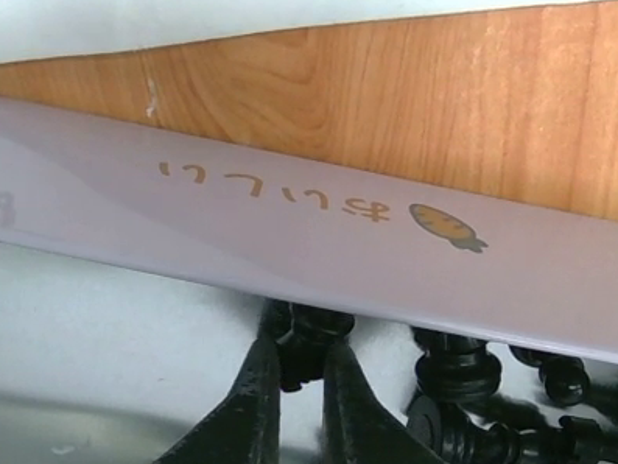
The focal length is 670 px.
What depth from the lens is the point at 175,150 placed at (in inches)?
4.81

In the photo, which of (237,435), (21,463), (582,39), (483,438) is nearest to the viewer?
(237,435)

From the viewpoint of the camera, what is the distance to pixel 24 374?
0.157 m

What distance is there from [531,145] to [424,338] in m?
0.045

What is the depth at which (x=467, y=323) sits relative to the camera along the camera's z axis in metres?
0.089

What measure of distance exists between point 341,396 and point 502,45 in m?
0.068

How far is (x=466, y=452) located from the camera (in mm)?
141

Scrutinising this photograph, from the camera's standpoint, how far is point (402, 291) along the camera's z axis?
0.302ft

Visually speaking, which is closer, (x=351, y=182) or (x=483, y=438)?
(x=351, y=182)

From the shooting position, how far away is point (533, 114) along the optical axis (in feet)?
0.418

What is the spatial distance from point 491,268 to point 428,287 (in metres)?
0.015

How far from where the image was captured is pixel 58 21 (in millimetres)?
121

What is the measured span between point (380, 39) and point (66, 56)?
5.8cm

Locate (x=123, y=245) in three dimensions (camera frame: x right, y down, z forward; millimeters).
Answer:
(-24, 2, 88)

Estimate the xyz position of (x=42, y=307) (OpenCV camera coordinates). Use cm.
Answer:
(-5.9, 1.7, 14.9)

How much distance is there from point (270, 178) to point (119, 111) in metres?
0.034

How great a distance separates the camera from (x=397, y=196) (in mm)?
123

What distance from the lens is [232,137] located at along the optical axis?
0.432ft

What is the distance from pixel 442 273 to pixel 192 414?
3.38 inches

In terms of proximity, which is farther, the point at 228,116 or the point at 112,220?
the point at 228,116

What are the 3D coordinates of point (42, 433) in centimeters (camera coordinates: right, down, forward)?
(-6.6, 5.0, 16.5)

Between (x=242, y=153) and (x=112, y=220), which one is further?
(x=242, y=153)

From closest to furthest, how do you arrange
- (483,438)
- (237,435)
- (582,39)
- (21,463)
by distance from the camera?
1. (237,435)
2. (582,39)
3. (483,438)
4. (21,463)
